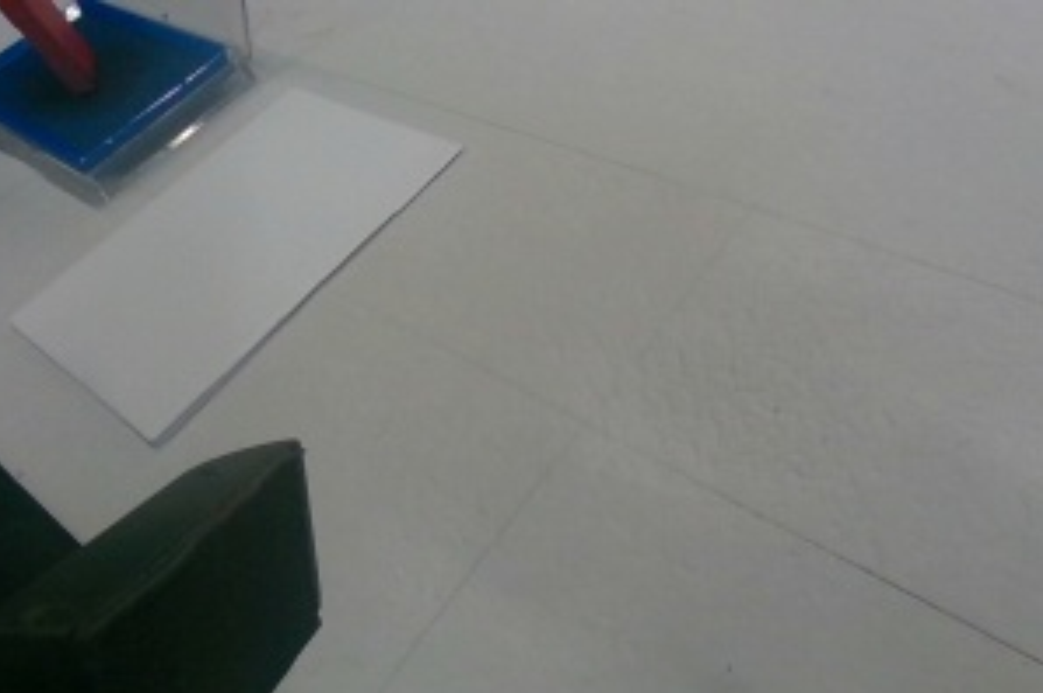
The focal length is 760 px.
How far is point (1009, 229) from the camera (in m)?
0.222
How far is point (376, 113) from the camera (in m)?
0.313
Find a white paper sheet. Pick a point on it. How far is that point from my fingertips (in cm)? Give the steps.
Where the fingertips would meet: pixel (674, 463), depth ≈ 11.2 cm
White paper sheet: pixel (148, 320), depth ≈ 26.9 cm
Ahead = object depth - fingertip depth = 26.9 - 11.2 = 15.7 cm
Right of the fingertips ≈ -17.5 cm
Down from the fingertips ≈ -4.2 cm
Distance = sqrt(ahead^2 + right^2 + down^2) = sqrt(15.7^2 + (-17.5)^2 + (-4.2)^2) = 23.9 cm
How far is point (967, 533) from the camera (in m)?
0.177
